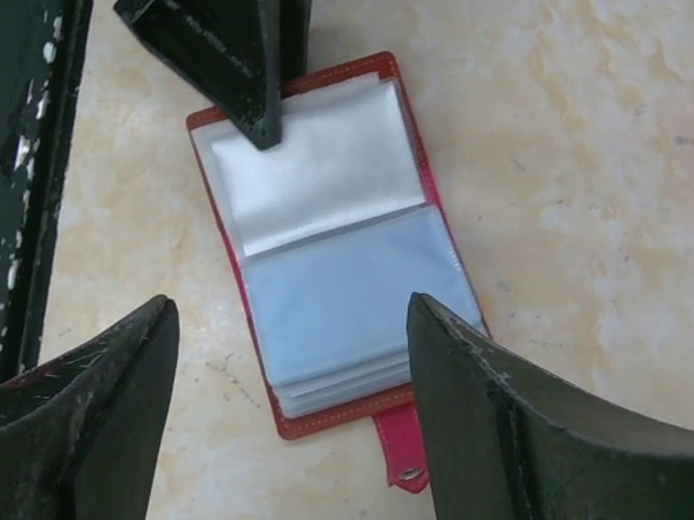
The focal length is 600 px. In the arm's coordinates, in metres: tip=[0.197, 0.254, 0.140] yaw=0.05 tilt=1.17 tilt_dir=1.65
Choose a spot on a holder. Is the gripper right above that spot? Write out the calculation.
Holder: at (331, 238)
Where the gripper would land: (311, 353)
Offset right in the image ≈ 0.009 m
Offset up in the image ≈ 0.052 m
Image right, in the arm's axes = (cos(yaw), sin(yaw)) = (cos(0.05), sin(0.05)) = (0.999, 0.050)
Image up, in the arm's axes = (-sin(yaw), cos(yaw)) = (-0.050, 0.999)
Move = offset right × image right + offset up × image up = 0.009 × (0.999, 0.050) + 0.052 × (-0.050, 0.999) = (0.006, 0.052) m
Target = tip + move = (0.197, 0.254) + (0.006, 0.052) = (0.203, 0.306) m
Length of the move = √(0.006² + 0.052²) = 0.052 m
Lined up (within 0.02 m)? 0.052 ≥ 0.02, so no
